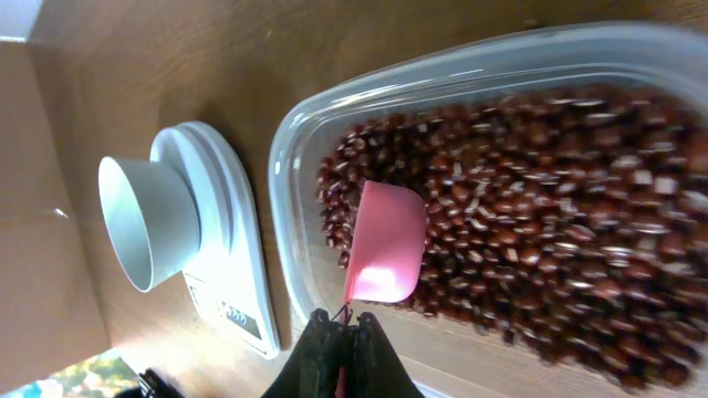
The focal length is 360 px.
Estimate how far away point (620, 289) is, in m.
0.11
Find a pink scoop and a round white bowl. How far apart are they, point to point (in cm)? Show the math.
Pink scoop: pixel (389, 230), depth ≈ 12.8 cm
Round white bowl: pixel (151, 219), depth ≈ 27.2 cm
Difference in the image plane ≈ 16.6 cm
Depth difference = 27.2 - 12.8 = 14.4 cm
Distance = √(difference in the image plane² + depth difference²) = √(16.6² + 14.4²) = 22.0 cm
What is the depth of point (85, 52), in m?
0.57
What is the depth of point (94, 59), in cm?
54.8
